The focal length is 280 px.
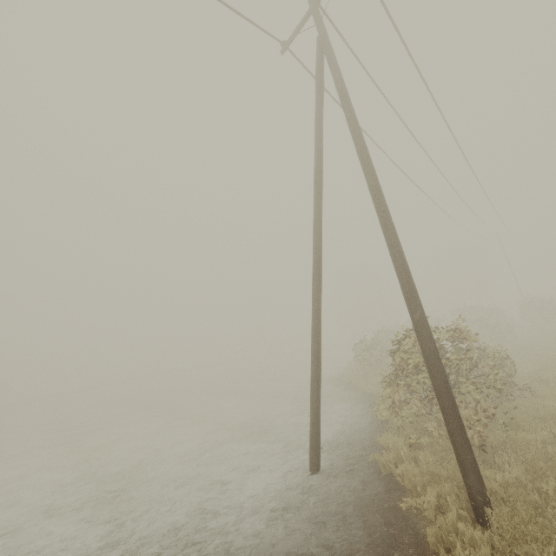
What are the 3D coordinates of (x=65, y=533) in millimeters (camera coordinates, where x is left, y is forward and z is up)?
(4946, 6473, -5957)

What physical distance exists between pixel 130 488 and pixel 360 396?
10286 millimetres

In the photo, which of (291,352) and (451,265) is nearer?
(451,265)

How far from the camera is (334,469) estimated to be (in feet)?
23.1

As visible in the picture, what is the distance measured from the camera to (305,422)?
37.9 ft

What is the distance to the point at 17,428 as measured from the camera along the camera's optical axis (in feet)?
82.4

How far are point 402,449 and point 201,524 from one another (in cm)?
476

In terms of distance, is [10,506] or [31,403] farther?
[31,403]

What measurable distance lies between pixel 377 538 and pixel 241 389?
2214 cm

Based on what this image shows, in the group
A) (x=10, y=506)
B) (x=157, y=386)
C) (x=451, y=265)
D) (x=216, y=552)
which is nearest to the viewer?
(x=216, y=552)

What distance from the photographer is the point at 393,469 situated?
618cm

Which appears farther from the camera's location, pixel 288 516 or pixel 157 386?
pixel 157 386

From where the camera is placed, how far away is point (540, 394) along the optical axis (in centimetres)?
846

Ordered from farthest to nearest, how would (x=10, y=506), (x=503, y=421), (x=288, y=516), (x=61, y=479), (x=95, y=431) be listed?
(x=95, y=431) > (x=61, y=479) > (x=10, y=506) > (x=503, y=421) > (x=288, y=516)

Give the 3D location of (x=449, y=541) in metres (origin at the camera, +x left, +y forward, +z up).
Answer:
(-2.45, 3.96, -3.76)

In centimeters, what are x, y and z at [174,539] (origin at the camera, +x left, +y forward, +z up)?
(206, 552, -518)

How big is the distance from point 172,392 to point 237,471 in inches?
1201

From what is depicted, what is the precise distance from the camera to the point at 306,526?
513 centimetres

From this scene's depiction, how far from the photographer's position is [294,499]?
609 cm

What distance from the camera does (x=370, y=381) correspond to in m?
15.8
